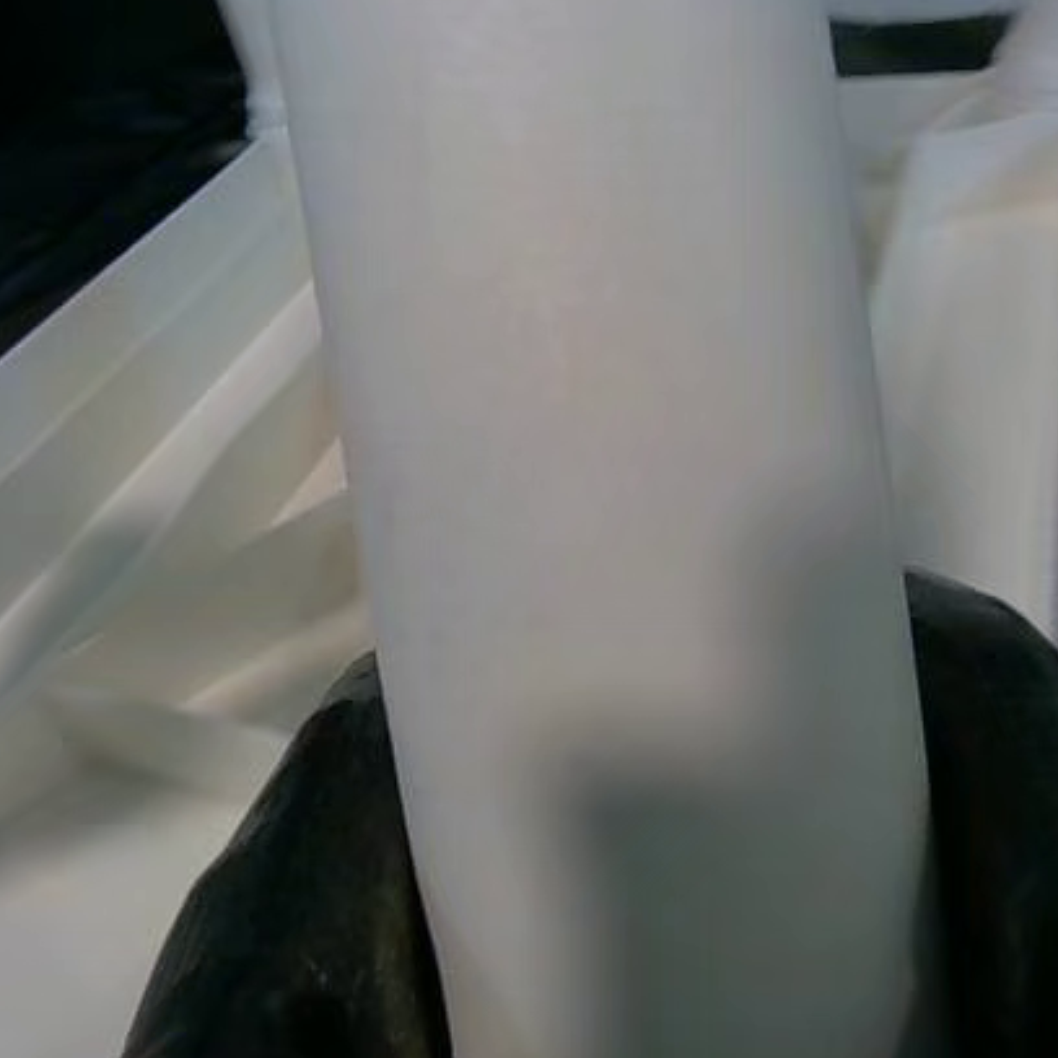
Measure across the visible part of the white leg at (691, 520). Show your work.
Real span ≈ 3.3 cm
Endpoints: (364, 566), (885, 494)
Span in the image = √((885 − 364)² + (566 − 494)²) = 526 px
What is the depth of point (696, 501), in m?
0.057
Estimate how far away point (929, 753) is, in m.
0.067
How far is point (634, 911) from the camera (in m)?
0.058
